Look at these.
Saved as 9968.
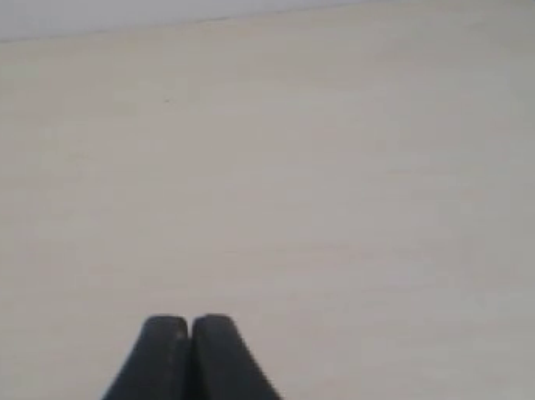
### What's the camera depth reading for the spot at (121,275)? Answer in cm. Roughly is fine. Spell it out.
forty-one centimetres

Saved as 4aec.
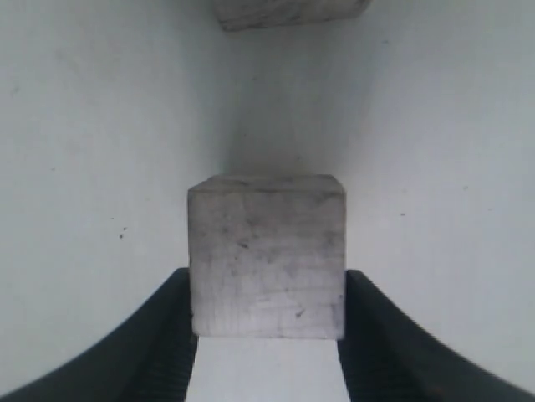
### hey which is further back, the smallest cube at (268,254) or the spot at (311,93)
the spot at (311,93)

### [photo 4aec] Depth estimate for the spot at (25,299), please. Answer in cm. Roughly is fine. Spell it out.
sixteen centimetres

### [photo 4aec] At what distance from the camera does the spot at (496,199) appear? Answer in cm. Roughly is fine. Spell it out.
fifteen centimetres

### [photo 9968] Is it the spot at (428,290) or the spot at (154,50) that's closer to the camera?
the spot at (428,290)

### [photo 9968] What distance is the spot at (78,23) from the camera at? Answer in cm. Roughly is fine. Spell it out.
sixty-seven centimetres

